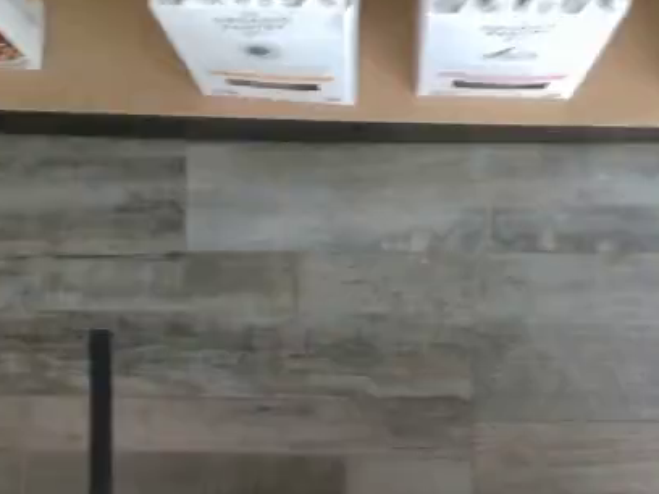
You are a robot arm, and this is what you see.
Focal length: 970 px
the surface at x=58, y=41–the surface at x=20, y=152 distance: 11.7 centimeters.
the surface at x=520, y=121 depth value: 77.1 centimeters.
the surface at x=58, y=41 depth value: 79.8 centimeters.
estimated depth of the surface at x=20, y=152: 86.3 centimeters.
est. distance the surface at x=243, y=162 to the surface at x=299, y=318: 14.5 centimeters.
